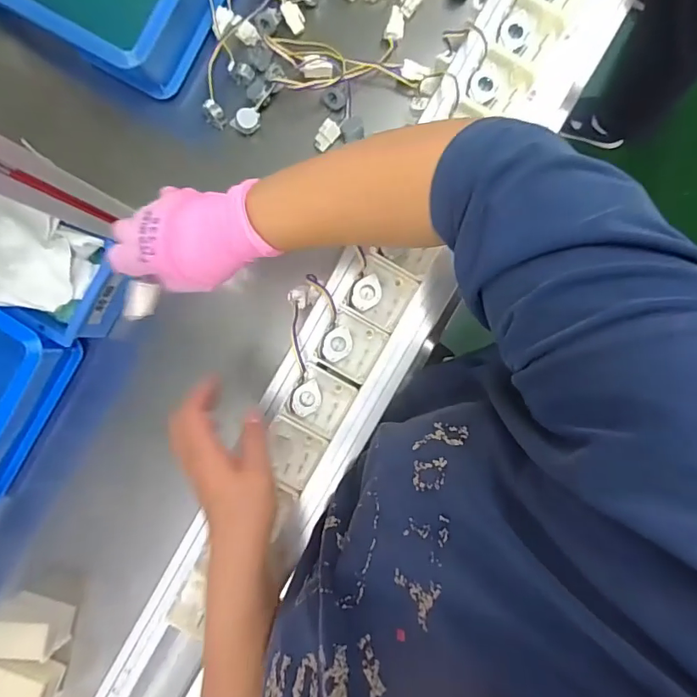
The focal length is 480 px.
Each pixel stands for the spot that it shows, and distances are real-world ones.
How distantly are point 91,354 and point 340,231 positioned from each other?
1.386ft

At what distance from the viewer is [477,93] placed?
1.357 feet

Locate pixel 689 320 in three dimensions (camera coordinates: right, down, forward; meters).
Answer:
(0.121, -0.010, 0.171)

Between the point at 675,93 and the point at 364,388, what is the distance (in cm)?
99.3

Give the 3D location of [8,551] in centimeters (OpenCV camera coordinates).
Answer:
(-43.7, 26.1, 62.5)

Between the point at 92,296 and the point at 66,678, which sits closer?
the point at 92,296

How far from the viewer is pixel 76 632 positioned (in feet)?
1.957

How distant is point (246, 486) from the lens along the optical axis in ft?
1.117

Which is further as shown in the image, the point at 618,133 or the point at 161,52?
the point at 618,133

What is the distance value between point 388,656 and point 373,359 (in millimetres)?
233

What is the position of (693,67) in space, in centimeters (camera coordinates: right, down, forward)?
(63.7, -52.0, 89.5)

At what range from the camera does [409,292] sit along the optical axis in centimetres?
42.5

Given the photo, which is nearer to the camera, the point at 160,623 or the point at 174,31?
the point at 160,623

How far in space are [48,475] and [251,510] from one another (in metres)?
0.423

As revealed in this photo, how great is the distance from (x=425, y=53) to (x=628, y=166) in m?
0.956

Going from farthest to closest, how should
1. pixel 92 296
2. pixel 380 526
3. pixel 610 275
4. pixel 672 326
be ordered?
pixel 92 296 > pixel 380 526 > pixel 610 275 > pixel 672 326

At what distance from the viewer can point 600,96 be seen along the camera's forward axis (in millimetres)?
1229

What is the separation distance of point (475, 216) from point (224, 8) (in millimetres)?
494

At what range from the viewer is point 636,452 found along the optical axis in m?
0.164

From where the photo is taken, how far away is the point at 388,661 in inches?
10.04

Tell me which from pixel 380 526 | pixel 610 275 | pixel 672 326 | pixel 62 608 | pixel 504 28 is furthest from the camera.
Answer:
pixel 62 608

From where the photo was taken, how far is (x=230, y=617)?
0.354m

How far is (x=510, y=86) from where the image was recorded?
416 millimetres
